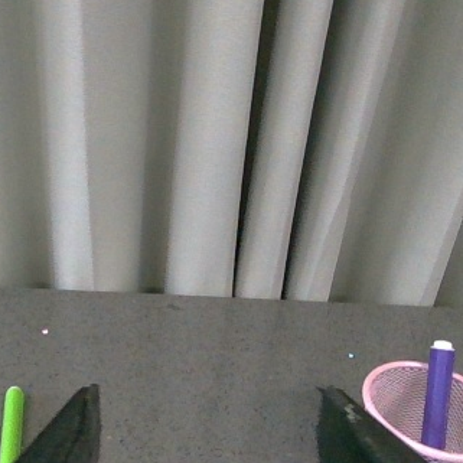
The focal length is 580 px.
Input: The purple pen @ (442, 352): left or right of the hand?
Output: right
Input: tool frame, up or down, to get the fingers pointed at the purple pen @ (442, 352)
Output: down
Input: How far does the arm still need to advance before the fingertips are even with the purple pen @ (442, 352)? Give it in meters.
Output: 0.244
